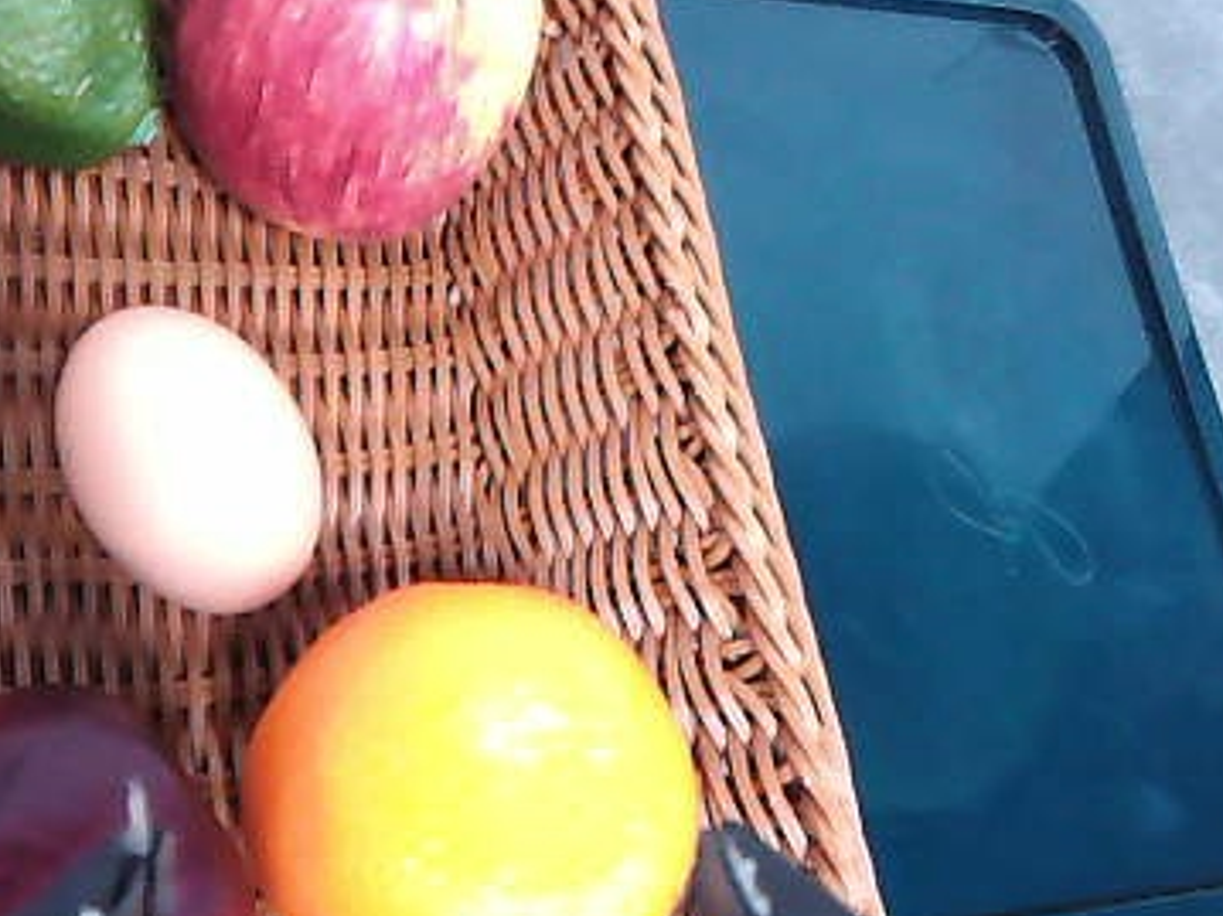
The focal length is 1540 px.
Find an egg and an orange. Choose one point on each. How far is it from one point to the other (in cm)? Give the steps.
Egg: pixel (189, 461), depth ≈ 26.9 cm
Orange: pixel (468, 761), depth ≈ 24.6 cm
Gap in the image plane ≈ 6.8 cm
Depth gap = 26.9 - 24.6 = 2.3 cm
Distance = sqrt(gap in the image plane^2 + depth gap^2) = sqrt(6.8^2 + 2.3^2) = 7.2 cm
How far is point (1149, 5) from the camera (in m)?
0.487
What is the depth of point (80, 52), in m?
0.287
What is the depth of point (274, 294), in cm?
33.3
